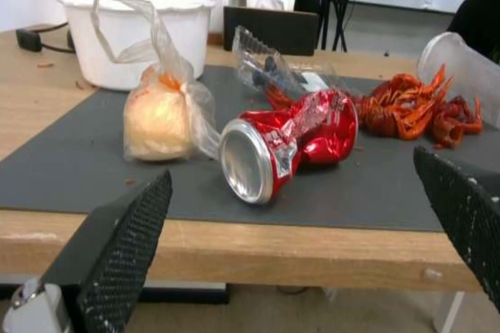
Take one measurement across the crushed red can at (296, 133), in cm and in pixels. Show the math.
Actual size: about 13.3 cm
Edges: (224, 174), (352, 103)
Size in the image = sqrt((352 - 224)^2 + (174 - 103)^2) = 146 px
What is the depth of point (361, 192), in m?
0.268
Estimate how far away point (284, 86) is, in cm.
40.9
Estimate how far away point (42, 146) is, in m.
0.284
